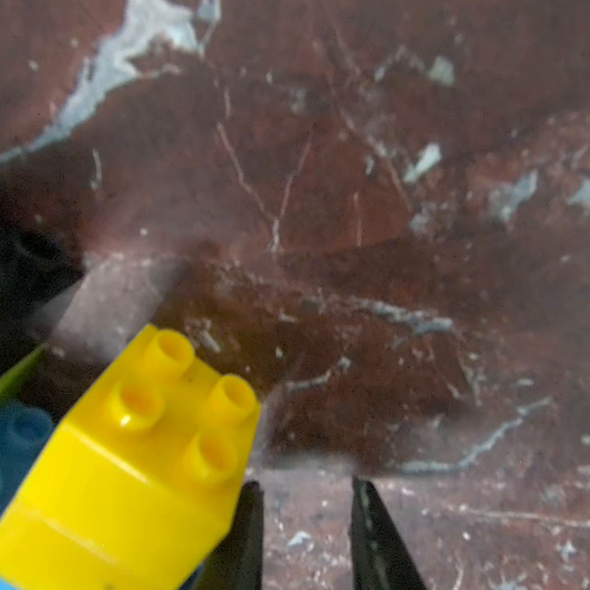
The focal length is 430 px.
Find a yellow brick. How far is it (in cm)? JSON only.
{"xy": [119, 514], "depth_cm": 7.1}
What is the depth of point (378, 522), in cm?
7.9
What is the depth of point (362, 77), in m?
0.078
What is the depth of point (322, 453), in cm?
10.3
